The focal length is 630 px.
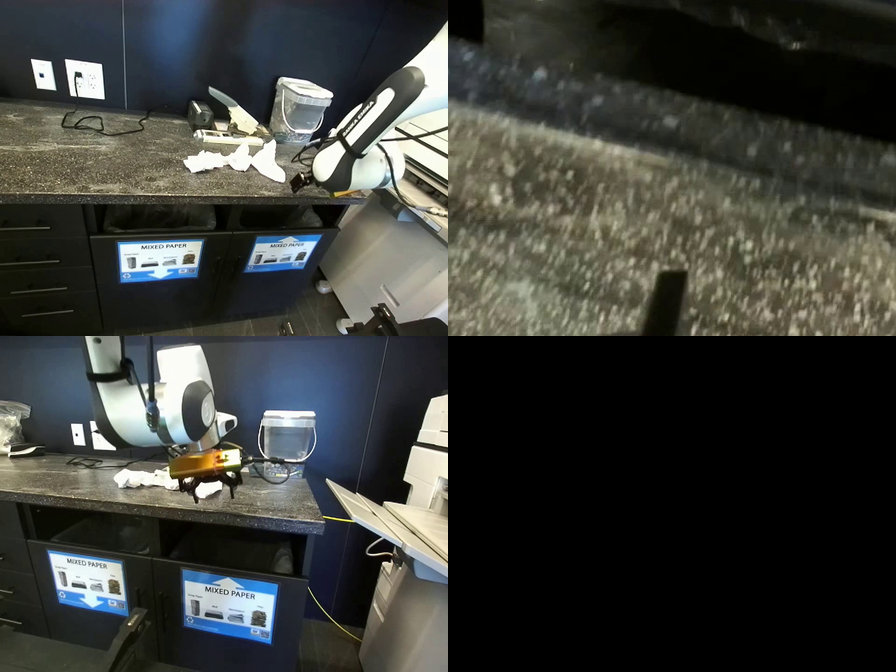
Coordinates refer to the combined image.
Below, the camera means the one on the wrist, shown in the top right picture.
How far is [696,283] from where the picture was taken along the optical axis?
0.219 meters

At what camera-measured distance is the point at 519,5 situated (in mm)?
402

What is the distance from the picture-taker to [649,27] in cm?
46.2

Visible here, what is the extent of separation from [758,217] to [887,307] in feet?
0.186

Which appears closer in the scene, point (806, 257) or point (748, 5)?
point (806, 257)

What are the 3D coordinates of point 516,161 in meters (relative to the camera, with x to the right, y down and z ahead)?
(-0.048, -0.002, 0.203)

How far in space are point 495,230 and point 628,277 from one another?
0.160ft

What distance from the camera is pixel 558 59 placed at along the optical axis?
0.448 m

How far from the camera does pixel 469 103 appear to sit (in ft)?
0.643

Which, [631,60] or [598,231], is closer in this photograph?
[598,231]

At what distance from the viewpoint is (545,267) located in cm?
23.3

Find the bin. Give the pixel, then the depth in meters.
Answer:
(788, 32), 0.364 meters

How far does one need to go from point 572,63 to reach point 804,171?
302 mm

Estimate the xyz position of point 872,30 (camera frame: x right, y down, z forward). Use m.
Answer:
(0.107, -0.073, 0.332)

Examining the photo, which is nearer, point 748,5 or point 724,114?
point 724,114

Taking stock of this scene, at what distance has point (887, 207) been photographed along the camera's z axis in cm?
18.0

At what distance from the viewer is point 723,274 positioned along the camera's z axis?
21.3cm
